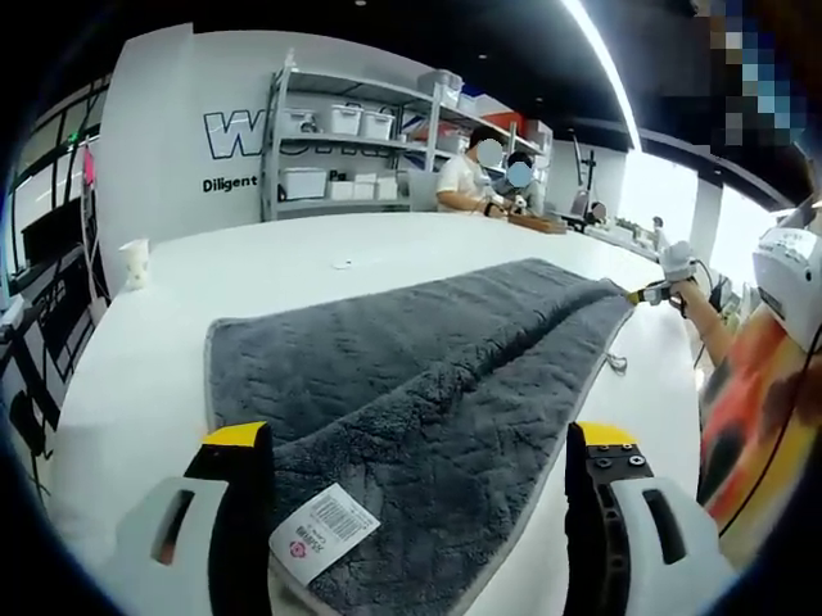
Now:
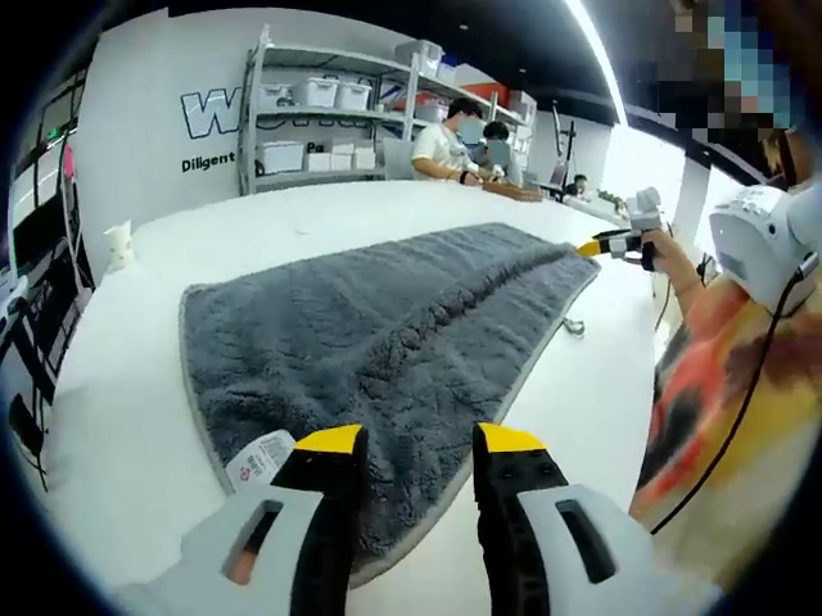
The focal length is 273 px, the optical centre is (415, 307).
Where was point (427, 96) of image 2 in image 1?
[447, 127]
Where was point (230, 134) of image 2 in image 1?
[253, 157]
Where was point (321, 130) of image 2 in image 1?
[344, 158]
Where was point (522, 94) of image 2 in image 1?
[538, 123]
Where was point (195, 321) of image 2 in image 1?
[224, 363]
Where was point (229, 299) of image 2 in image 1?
[263, 340]
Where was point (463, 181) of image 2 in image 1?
[487, 213]
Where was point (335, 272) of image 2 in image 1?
[385, 314]
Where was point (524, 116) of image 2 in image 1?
[542, 145]
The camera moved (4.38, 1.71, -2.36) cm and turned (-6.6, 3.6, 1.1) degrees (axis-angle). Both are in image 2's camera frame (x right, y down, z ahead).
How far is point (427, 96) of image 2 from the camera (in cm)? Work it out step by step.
In image 1: (447, 127)
Lens distortion: too large to triangulate
Depth by eye ≈ 281.0 cm
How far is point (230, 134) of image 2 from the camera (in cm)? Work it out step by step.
In image 1: (253, 157)
Lens distortion: too large to triangulate
Depth by eye ≈ 164.6 cm
